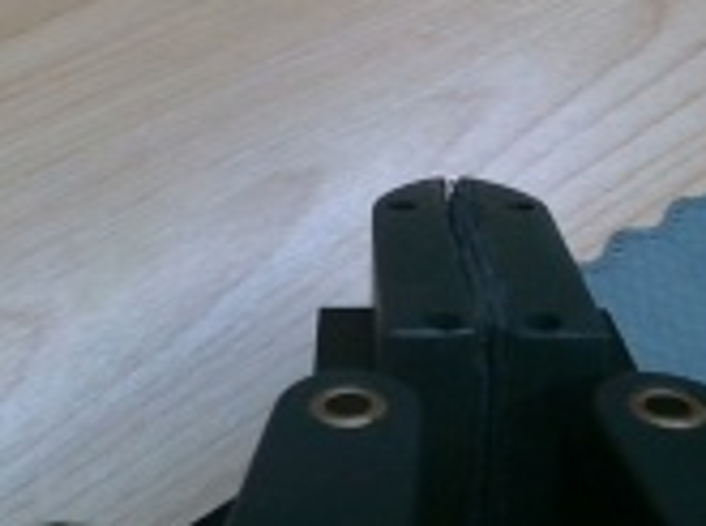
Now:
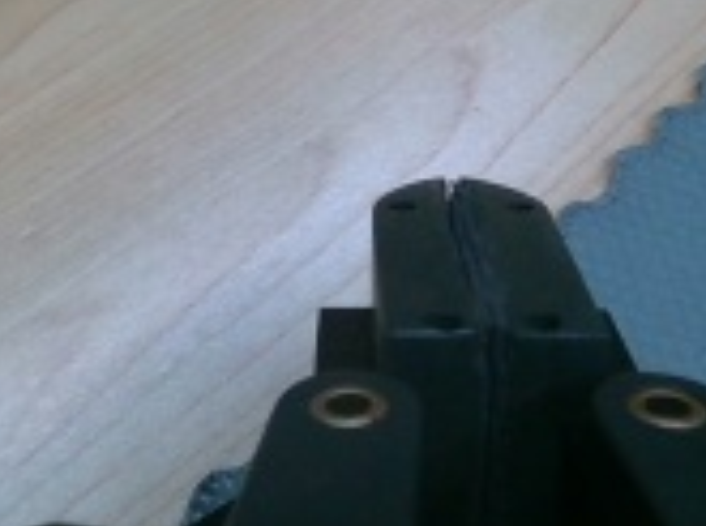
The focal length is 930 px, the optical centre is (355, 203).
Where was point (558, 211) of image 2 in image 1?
out of view
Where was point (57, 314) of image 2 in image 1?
[457, 92]
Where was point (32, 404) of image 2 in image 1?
[443, 155]
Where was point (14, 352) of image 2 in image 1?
[426, 116]
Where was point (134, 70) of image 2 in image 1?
out of view
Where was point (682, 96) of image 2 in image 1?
out of view
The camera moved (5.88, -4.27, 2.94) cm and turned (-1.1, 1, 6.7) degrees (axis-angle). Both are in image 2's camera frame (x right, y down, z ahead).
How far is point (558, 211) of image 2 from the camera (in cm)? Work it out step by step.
In image 1: out of view, so can't triangulate
Depth by eye ~ 15.8 cm
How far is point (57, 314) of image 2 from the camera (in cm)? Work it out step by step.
In image 1: (457, 92)
Lens distortion: small
With the camera's turn undone = (457, 92) rotated by (1.1, -1, -6.7) degrees = (426, 64)
Shift in x = 426 - 57 = 369 px
Pixels from centre = 426 - 355 = 71 px
Depth = (focal length * move right - pixels from centre * move ahead) / shift = (930 * 5.88 - 71 * 2.94) / 369 = (5468.4 - 208.74) / 369 = 5259.66 / 369 = 14.3 cm
